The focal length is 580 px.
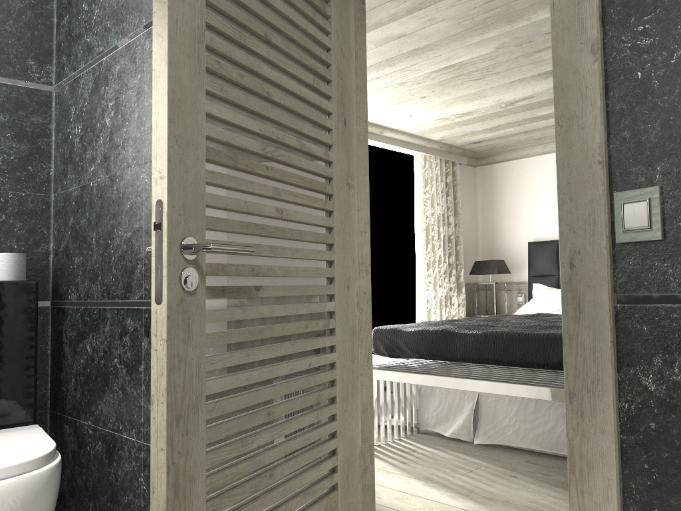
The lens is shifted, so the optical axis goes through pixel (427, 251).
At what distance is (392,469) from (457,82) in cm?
304

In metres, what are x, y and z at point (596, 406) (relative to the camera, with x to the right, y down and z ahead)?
(0.43, 0.40, 1.49)

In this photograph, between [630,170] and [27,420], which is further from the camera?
[27,420]

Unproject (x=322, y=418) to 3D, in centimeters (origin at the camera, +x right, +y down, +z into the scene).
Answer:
(-39, 62, 215)

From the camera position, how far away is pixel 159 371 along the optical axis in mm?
1468

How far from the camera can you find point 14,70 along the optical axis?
2.94 m

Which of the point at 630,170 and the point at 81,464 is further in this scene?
the point at 81,464

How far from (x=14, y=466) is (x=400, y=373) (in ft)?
7.13

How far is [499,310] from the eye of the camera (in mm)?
7483

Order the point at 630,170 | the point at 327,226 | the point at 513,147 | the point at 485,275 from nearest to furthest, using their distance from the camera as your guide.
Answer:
the point at 630,170 → the point at 327,226 → the point at 513,147 → the point at 485,275

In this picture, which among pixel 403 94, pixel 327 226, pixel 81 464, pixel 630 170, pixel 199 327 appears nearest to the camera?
pixel 630 170

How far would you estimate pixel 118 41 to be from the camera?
2.54m

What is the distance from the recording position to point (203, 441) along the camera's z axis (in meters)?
1.57

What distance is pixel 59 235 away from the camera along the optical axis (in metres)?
2.94

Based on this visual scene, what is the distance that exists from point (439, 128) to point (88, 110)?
3.93 meters

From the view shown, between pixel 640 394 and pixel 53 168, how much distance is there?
3044mm

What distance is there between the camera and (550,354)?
3.78m

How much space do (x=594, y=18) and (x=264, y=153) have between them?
1.07 metres

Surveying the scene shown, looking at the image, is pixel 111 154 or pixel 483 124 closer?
pixel 111 154

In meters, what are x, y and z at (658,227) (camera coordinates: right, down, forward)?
(0.55, -0.06, 1.38)

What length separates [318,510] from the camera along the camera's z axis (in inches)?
82.5

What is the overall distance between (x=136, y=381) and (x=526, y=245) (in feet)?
18.1

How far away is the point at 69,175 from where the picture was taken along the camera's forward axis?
2.87 m
